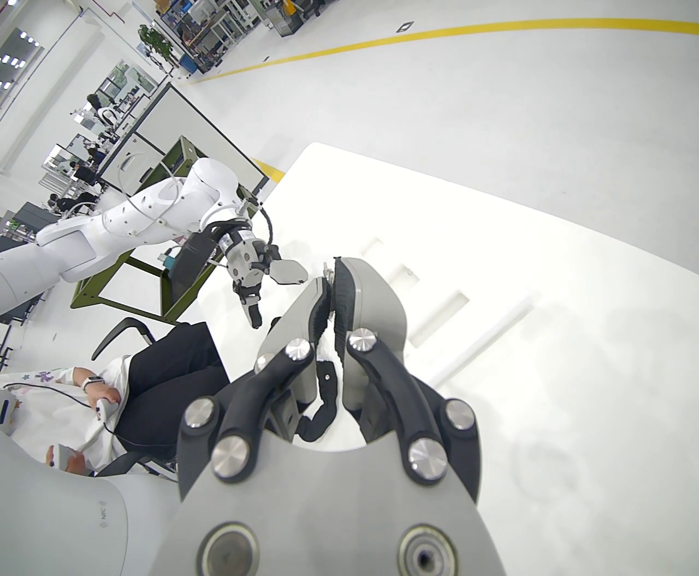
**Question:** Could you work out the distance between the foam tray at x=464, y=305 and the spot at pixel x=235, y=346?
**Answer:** 0.51 metres

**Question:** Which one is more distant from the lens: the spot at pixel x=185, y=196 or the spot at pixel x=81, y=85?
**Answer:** The spot at pixel x=81, y=85

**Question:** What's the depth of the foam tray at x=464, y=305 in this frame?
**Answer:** 0.34 metres

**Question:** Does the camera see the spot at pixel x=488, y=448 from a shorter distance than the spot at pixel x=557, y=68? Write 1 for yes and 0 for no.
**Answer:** 1

